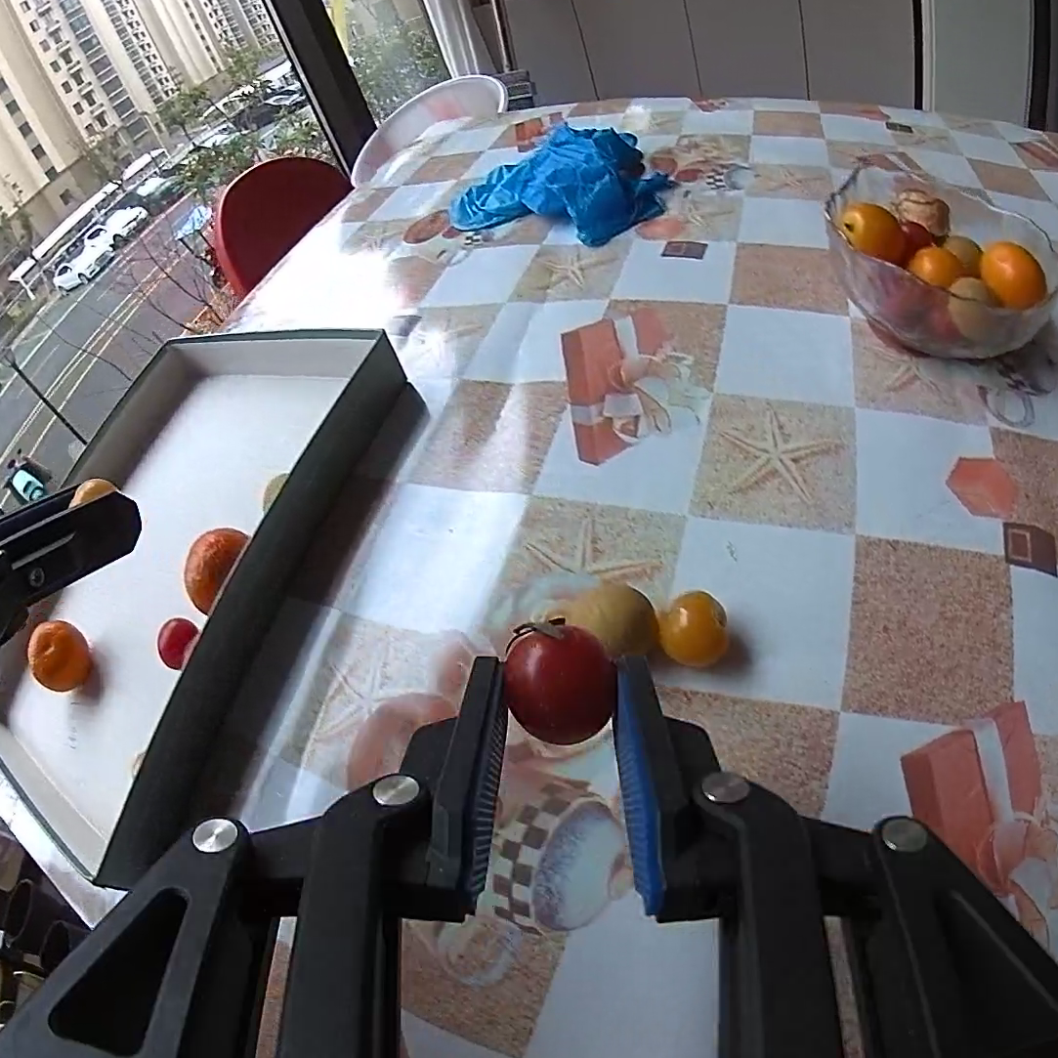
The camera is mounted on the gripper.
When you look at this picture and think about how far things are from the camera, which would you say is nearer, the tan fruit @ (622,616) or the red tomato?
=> red tomato
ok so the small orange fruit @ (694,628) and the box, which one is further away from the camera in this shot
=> box
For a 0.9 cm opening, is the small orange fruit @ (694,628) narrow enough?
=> No
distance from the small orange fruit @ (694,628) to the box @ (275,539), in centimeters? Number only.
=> 17.1
